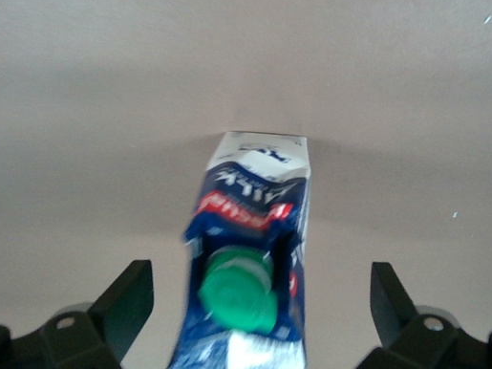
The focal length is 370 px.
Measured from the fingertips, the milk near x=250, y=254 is 1.4 centimetres away.
